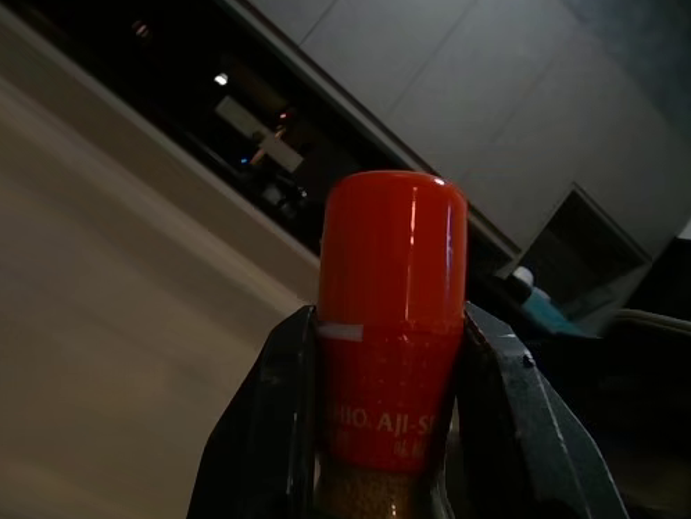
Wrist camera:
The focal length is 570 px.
**Question:** Find the distance between the spot at column 280, row 419 and the spot at column 58, row 57. Measure in cm.
**Answer:** 23.4

**Question:** From the camera, how far is the spot at column 371, row 315 (cm)?
**Answer:** 9.1

**Question:** Tell me: the spot at column 396, row 269 or the spot at column 58, row 57, which is nearer the camera?
**Answer:** spot at column 396, row 269

**Question:** From the camera, how far is the spot at column 250, row 464 (cm)?
**Answer:** 6.9

**Question:** distance camera the spot at column 253, row 371
Measure in cm.
**Answer:** 8.6

**Question:** Let me know the depth of the spot at column 391, row 239. Measure in cm.
**Answer:** 9.2

**Question:** Depth of the spot at column 280, row 419 from the viewer (cm)?
**Answer:** 7.4

**Question:** how far away is the spot at column 250, row 464 from the spot at column 371, row 315
Measure in cm.
**Answer:** 3.1

